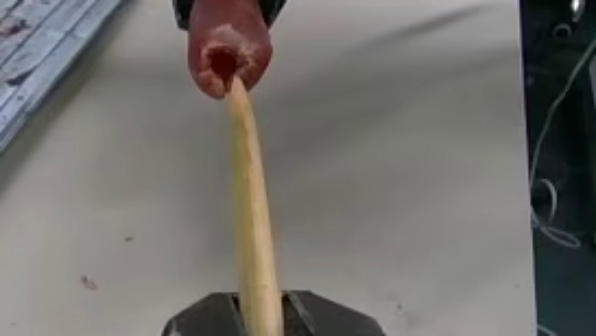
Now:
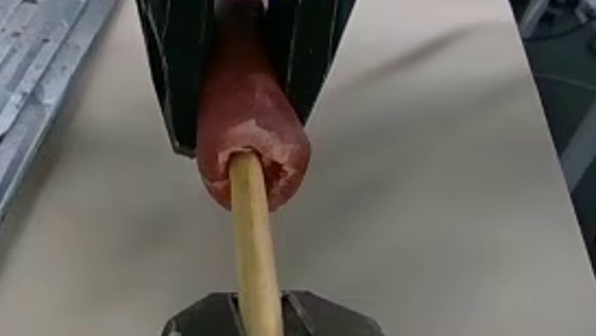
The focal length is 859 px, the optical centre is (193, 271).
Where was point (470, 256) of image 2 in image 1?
[422, 172]
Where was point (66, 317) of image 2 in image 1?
[77, 183]
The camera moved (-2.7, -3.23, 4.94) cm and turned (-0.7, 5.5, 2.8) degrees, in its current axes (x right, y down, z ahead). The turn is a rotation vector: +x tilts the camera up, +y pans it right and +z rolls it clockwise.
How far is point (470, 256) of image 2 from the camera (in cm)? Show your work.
In image 1: (422, 172)
Lens distortion: small
Corrected for the turn = (422, 172) rotated by (0.7, -5.5, -2.8) degrees = (331, 155)
Parallax in x = 331 - 470 = -139 px
Pixels from centre = 331 - 193 = 138 px
Depth = (focal length * move right - pixels from centre * move ahead) / parallax = (859 * (-2.7) - 138 * 4.94) / (-139) = (-2319.3 - 681.72) / (-139) = -3001.02 / (-139) = 21.6 cm
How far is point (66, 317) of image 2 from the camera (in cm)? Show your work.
In image 1: (77, 183)
Lens distortion: small
Corrected for the turn = (77, 183) rotated by (0.7, -5.5, -2.8) degrees = (-13, 179)
Parallax in y = 179 - 317 = -138 px
Pixels from centre = 179 - 271 = -92 px
Depth = (focal length * move down - pixels from centre * move ahead) / parallax = (859 * (-3.23) - (-92) * 4.94) / (-138) = (-2774.57 - (-454.48)) / (-138) = -2320.09 / (-138) = 16.8 cm
